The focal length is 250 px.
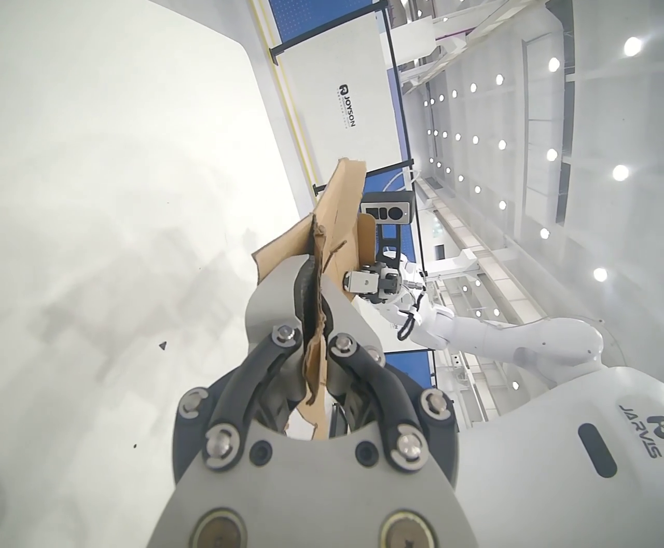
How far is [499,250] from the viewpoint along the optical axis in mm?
5363

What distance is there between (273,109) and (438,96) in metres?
5.59

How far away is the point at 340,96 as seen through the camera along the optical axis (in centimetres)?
251.3

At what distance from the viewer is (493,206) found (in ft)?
17.99

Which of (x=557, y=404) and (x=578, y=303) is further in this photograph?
(x=578, y=303)

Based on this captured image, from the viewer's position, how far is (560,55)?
314.6cm

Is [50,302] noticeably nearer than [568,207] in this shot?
Yes

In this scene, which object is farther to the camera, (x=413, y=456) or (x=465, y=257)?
(x=465, y=257)

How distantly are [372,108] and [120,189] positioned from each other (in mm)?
2936

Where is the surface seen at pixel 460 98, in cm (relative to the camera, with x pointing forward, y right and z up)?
(546.5, 332.8, 417.5)

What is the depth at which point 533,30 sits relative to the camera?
338.4 cm

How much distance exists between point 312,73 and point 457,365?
17.983 ft

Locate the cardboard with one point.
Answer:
[333, 219]

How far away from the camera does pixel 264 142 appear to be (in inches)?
20.73

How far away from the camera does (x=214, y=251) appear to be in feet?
1.08

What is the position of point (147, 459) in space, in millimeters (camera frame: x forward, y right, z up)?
(200, -145, -154)

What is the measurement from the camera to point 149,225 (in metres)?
0.24

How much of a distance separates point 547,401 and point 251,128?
0.70 metres
